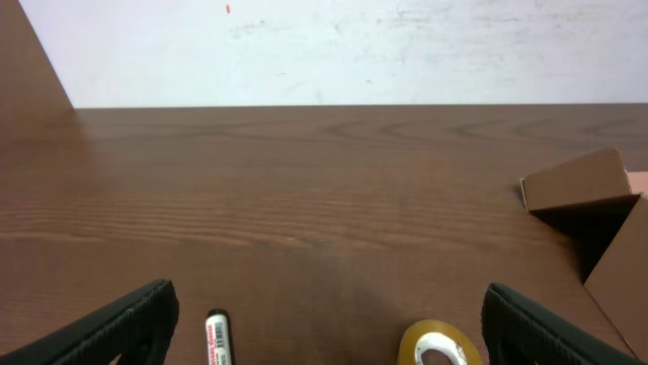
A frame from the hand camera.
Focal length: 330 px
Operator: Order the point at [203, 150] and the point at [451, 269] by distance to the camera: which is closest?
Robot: point at [451, 269]
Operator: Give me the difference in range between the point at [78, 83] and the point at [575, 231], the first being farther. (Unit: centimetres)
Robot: 28.9
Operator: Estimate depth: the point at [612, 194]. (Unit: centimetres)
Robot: 24.4
